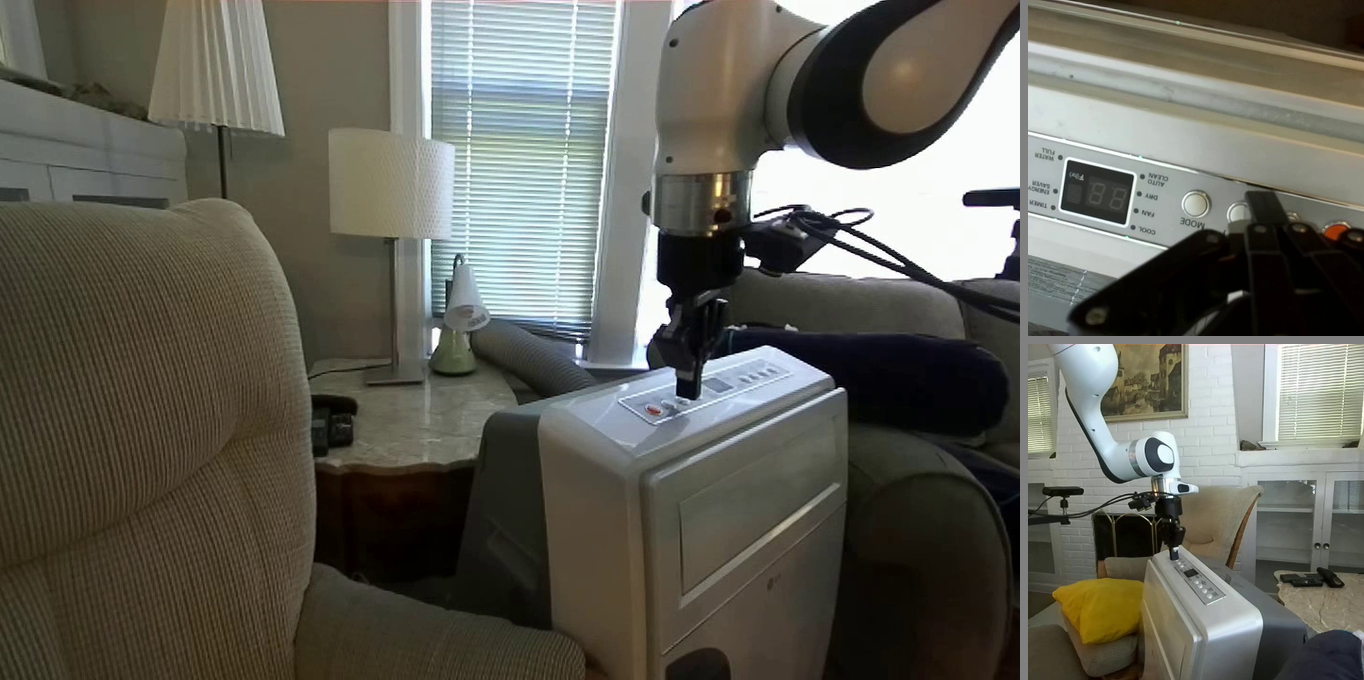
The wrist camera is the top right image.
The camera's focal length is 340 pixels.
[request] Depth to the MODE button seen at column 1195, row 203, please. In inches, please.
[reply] Approx. 7.4 in.
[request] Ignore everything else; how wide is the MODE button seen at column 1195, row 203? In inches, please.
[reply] Approx. 0.6 in.
